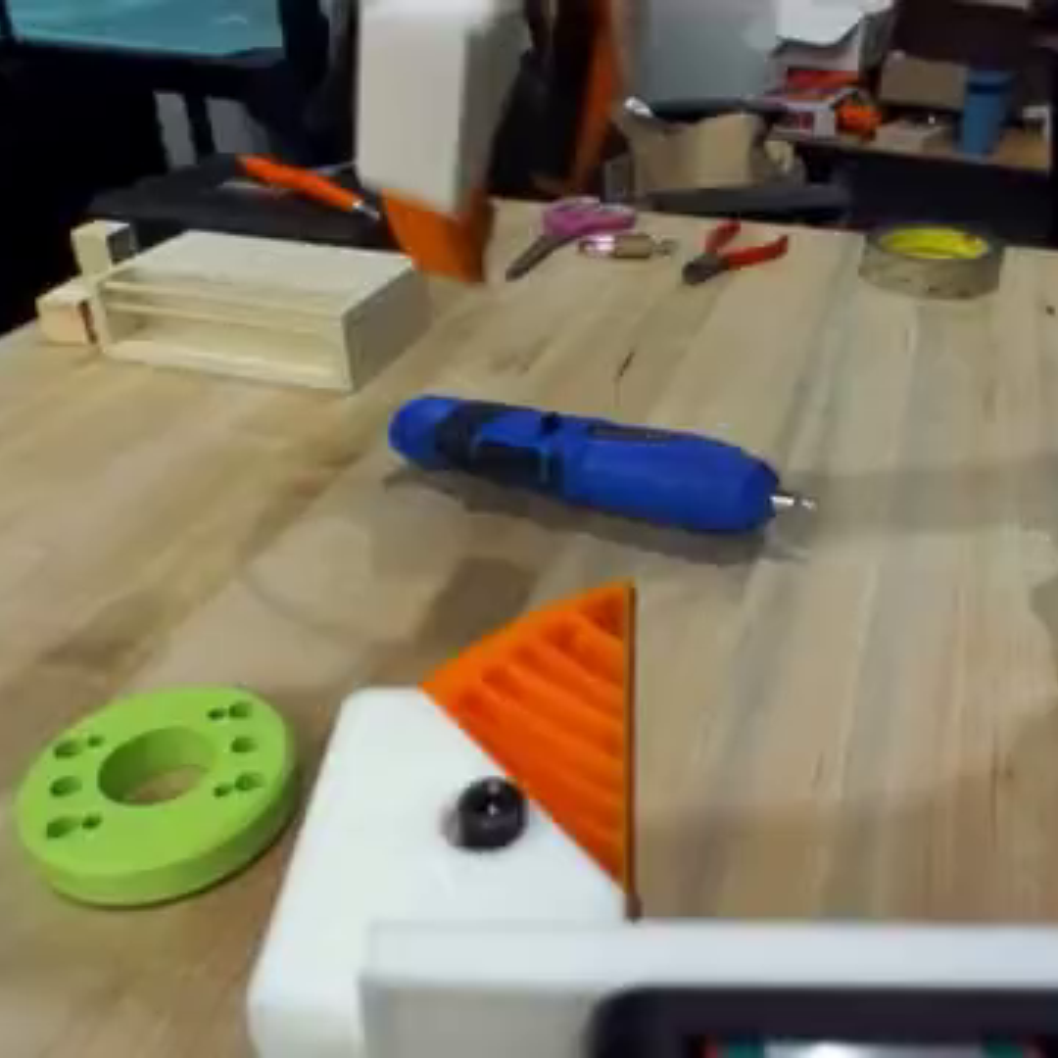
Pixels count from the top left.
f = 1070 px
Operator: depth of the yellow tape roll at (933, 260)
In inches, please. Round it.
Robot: 31
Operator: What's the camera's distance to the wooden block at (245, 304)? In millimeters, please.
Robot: 661
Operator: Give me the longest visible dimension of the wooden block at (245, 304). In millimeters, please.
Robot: 211
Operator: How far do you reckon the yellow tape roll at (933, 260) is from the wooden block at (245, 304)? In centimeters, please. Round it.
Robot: 49
